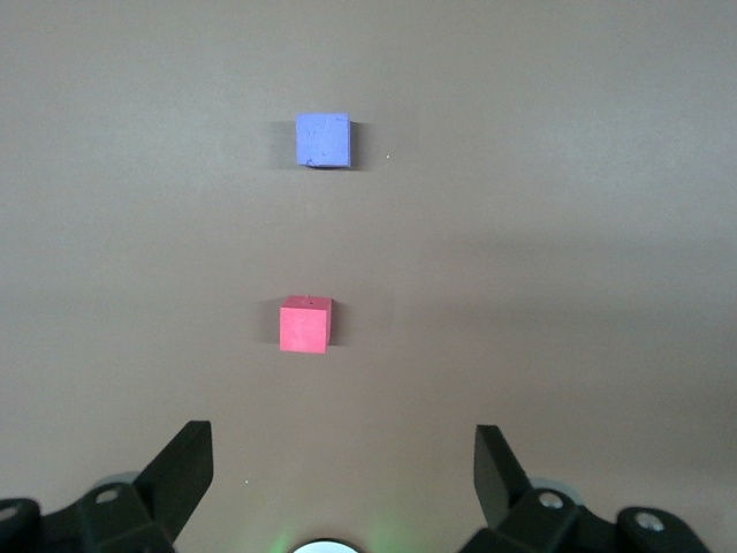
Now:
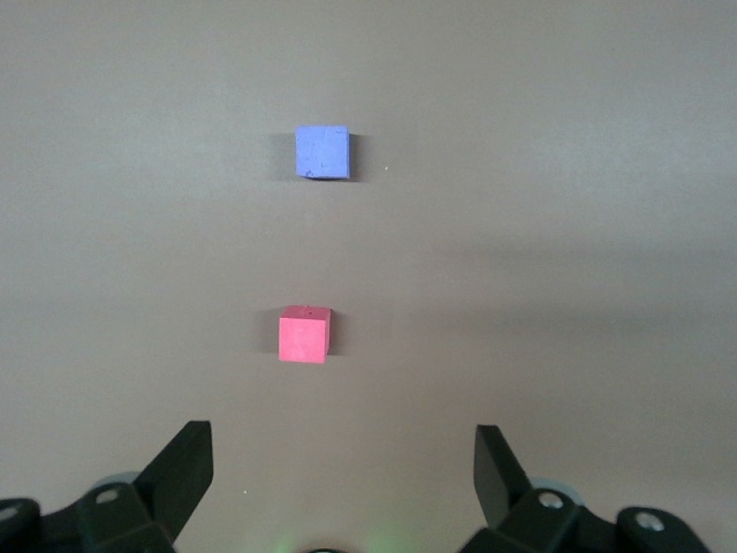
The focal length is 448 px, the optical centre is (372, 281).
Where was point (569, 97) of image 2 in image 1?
[574, 84]
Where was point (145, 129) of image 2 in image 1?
[144, 117]
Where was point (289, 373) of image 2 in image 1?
[290, 364]
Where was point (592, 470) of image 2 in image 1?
[594, 461]
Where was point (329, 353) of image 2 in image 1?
[331, 343]
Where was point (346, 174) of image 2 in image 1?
[347, 163]
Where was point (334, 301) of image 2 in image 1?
[335, 291]
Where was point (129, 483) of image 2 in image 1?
on the gripper
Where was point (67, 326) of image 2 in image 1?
[67, 316]
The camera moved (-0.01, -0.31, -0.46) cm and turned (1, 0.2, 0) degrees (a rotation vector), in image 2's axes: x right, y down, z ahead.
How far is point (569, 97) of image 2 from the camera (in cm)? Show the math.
Same point in image 1: (574, 84)
Lens distortion: small
With the camera's turn undone = (574, 84) rotated by (-1, -0.2, 0) degrees = (571, 94)
Disparity in y = 94 - 97 = -3 px, too small to triangulate
Depth ≈ 57.3 cm
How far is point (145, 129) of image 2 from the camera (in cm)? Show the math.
Same point in image 1: (144, 117)
Lens distortion: small
With the camera's turn undone = (144, 117) rotated by (-1, -0.2, 0) degrees = (143, 126)
Disparity in y = 126 - 129 = -3 px, too small to triangulate
Depth ≈ 58.2 cm
